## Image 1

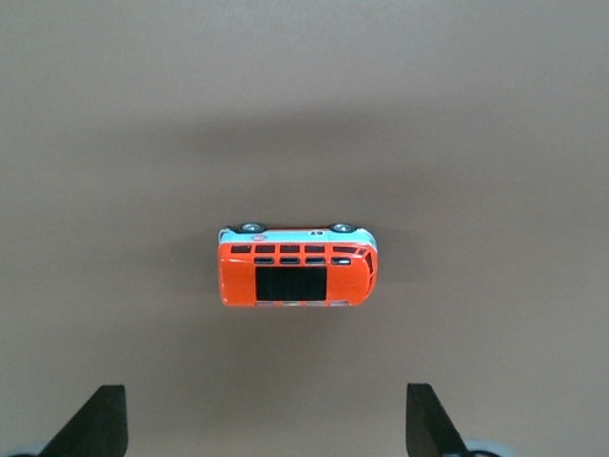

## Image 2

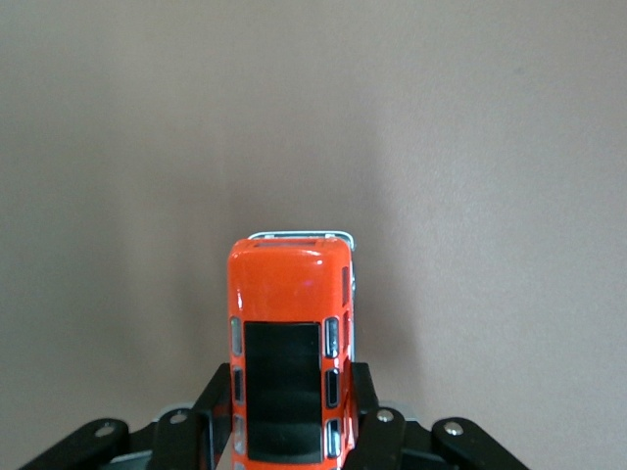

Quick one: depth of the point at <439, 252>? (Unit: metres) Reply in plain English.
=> The depth is 0.179 meters.
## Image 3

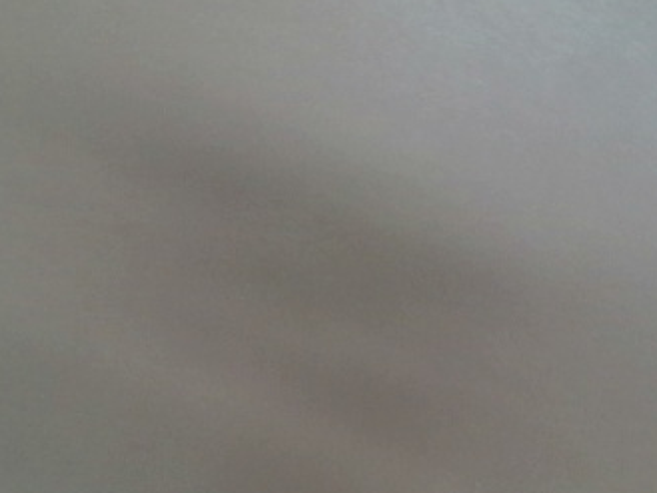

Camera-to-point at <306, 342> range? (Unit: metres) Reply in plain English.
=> It's roughly 0.506 meters from the lens.
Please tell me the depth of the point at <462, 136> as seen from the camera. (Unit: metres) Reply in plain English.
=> Close to 0.467 meters.
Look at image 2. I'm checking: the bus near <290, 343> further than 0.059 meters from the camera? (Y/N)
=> Y
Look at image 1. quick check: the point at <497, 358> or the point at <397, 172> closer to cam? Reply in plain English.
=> The point at <397, 172> is closest.
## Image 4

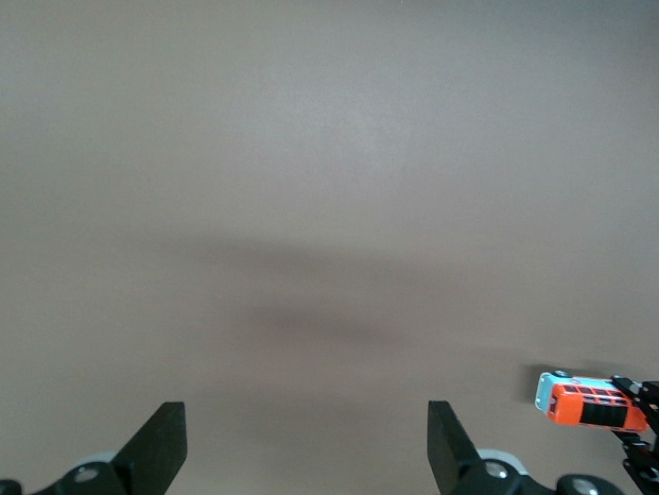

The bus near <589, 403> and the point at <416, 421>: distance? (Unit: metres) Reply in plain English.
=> Approximately 0.221 meters.
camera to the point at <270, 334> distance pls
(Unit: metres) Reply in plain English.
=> Around 0.561 meters.
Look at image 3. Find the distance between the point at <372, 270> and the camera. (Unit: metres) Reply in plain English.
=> 0.491 meters or so.
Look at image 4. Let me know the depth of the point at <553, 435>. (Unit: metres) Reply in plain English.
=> It's 0.584 meters away.
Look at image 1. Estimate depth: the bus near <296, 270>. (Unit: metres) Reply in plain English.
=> Its depth is about 0.341 meters.
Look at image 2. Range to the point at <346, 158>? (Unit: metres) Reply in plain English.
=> Maybe 0.184 meters.
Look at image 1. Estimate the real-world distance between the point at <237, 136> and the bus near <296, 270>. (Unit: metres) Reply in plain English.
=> roughly 0.111 meters
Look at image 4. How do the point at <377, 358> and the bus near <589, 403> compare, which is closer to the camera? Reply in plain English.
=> Pretty sure it's the bus near <589, 403>.
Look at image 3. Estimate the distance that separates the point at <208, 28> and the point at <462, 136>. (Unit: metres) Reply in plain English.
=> ~0.167 meters
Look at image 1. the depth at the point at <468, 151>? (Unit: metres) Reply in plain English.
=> Its depth is about 0.369 meters.
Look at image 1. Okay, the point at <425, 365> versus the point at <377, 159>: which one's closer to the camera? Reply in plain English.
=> The point at <377, 159>.
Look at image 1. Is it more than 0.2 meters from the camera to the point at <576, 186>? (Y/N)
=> Y
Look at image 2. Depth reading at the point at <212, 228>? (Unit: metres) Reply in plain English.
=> Close to 0.193 meters.
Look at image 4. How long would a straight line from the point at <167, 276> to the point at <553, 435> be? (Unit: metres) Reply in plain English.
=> Just about 0.592 meters.
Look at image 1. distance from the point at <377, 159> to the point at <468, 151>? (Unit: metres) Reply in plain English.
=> 0.071 meters or so.
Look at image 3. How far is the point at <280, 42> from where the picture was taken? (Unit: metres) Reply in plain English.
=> Approximately 0.468 meters.
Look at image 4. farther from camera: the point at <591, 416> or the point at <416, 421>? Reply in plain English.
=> Looks like the point at <416, 421>.
